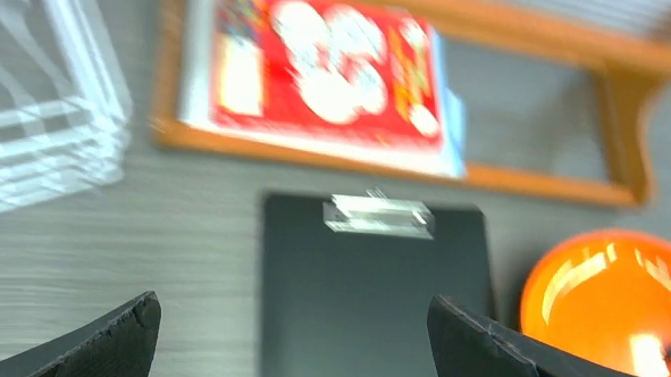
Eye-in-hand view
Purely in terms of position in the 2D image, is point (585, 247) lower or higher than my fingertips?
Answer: higher
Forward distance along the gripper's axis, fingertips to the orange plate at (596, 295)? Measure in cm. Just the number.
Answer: 14.9
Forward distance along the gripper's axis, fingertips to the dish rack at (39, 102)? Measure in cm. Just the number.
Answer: 23.1
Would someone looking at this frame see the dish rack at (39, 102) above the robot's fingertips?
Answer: yes
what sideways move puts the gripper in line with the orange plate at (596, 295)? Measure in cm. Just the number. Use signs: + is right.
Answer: +27.3
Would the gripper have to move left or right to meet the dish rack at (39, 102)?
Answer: left
